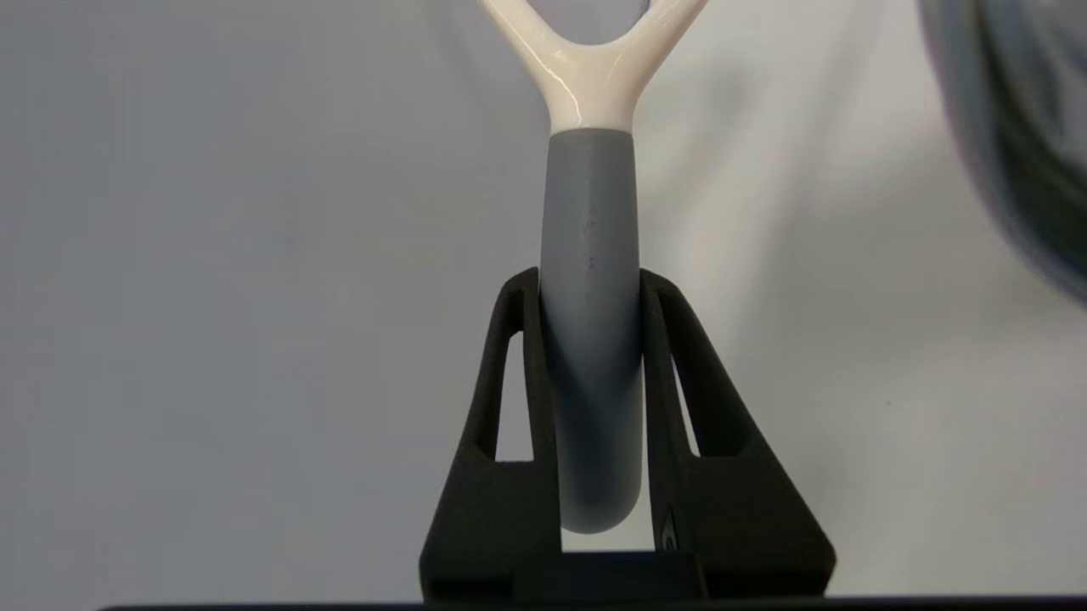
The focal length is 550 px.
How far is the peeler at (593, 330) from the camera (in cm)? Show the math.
Physical size: about 9.9 cm
Endpoints: (593, 45), (593, 533)
Apparent size = 533 - 45 = 488 px
Distance = focal length * physical size / apparent size = 550 * 9.9 / 488 = 11.2 cm
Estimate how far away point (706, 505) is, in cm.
6.8
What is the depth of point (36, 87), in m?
0.247
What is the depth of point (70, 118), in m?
0.245
